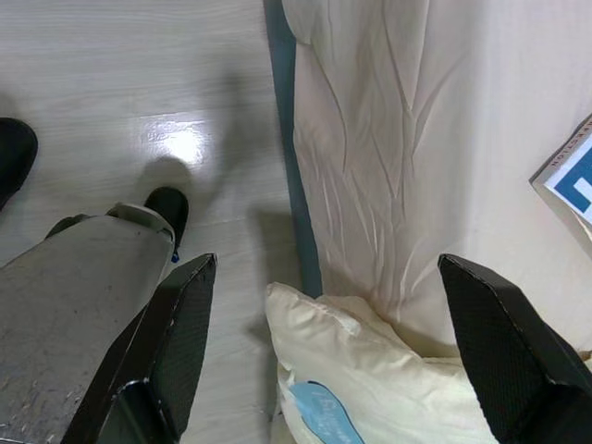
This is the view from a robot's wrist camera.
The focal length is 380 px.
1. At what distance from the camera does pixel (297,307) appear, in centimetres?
It's about 33.6cm away.
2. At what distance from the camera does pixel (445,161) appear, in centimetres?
It's about 23.7cm away.
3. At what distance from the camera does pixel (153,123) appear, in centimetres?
It's about 58.8cm away.
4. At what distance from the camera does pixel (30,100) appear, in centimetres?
It's about 54.1cm away.
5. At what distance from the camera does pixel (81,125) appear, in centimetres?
It's about 56.4cm away.
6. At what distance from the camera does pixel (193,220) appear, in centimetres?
It's about 63.8cm away.
